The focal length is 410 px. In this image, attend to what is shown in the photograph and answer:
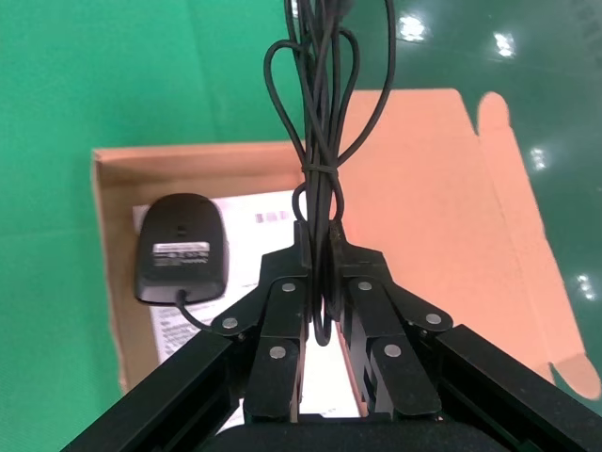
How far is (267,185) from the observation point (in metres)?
0.338

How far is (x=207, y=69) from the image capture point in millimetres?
366

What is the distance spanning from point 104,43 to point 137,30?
0.106 feet

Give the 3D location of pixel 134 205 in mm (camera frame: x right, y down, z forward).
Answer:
(-119, -14, 291)

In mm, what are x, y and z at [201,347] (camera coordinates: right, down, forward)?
(-23, 28, 92)

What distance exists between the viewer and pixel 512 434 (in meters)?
0.081

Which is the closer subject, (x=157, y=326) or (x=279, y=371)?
(x=279, y=371)

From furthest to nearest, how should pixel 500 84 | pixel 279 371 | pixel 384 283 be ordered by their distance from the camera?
pixel 500 84, pixel 384 283, pixel 279 371

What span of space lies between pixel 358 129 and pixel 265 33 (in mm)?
153

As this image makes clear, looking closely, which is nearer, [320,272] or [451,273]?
[320,272]

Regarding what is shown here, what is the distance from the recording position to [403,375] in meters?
0.081

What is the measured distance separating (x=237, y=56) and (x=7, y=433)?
33.9 cm

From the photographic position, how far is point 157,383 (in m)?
0.081

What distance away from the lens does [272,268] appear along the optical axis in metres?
0.127

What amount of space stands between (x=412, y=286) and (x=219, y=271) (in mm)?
157

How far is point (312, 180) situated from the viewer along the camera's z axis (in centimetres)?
13.7

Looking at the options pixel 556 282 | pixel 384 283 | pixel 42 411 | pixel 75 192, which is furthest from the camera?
pixel 556 282

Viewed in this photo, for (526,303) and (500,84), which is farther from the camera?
(500,84)

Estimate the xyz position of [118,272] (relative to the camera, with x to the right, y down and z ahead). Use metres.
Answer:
(-0.124, 0.032, 0.274)

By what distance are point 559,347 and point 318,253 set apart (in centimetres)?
36.4

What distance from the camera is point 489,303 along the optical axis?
0.365 metres

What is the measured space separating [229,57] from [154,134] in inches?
4.41

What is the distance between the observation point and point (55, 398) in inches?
9.70
